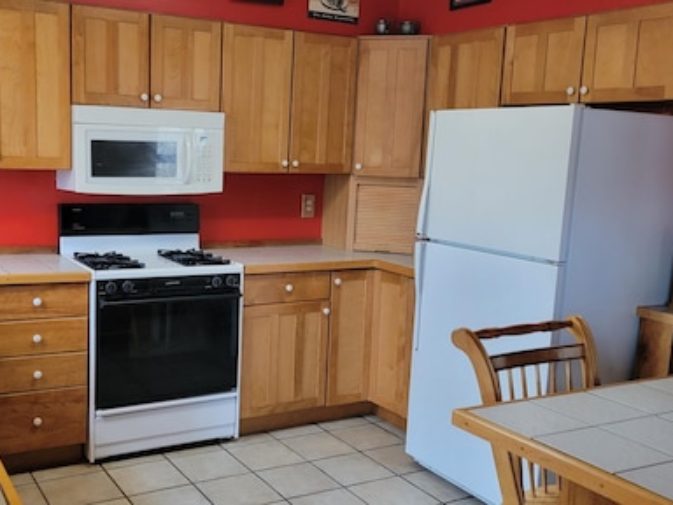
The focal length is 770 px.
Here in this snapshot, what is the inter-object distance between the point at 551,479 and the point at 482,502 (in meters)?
0.73

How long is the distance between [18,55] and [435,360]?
2136 millimetres

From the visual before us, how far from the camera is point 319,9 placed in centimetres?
405

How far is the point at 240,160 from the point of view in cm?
371

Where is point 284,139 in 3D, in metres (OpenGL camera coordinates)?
(-0.26, 0.56, -3.81)

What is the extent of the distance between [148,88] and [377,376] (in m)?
1.77

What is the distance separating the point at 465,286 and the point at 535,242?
0.38 meters

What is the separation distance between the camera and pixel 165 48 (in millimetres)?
3404

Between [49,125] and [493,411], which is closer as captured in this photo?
[493,411]

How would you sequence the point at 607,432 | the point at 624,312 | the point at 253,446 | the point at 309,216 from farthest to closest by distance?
the point at 309,216 → the point at 253,446 → the point at 624,312 → the point at 607,432

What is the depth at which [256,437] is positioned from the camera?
3626mm

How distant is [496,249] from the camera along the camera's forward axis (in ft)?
9.50

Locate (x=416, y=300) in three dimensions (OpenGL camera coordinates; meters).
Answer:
(0.34, -0.21, -3.31)

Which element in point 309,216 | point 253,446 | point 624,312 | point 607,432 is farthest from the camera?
point 309,216

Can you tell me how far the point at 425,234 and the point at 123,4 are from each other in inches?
68.2

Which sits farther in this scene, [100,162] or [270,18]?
[270,18]

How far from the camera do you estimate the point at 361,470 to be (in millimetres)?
3334

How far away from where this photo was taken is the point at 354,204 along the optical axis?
4101mm

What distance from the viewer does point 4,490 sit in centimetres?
109

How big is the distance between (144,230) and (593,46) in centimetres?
218

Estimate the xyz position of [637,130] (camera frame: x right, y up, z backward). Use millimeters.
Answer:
(1054, 429, -2783)

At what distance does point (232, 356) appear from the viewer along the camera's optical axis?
3.47m

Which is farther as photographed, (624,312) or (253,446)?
(253,446)
